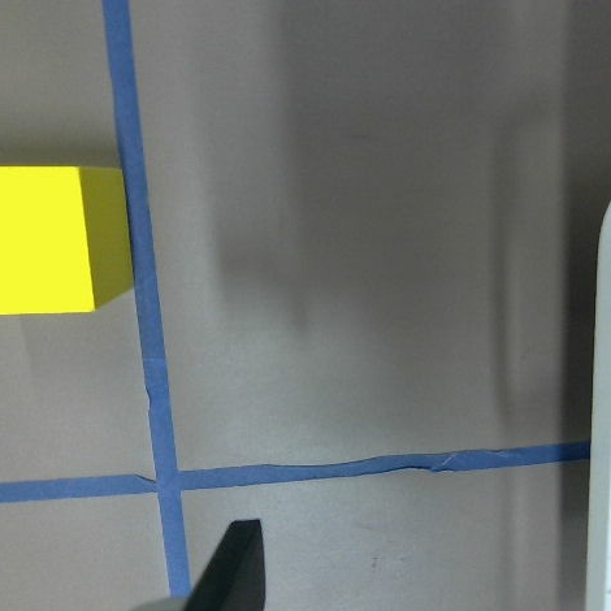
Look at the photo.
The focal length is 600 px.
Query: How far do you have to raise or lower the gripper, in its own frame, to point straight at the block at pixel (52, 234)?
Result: up 8 centimetres
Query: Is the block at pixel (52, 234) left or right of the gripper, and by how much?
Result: left 13 centimetres
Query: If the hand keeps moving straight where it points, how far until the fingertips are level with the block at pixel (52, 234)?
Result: roughly 6 centimetres
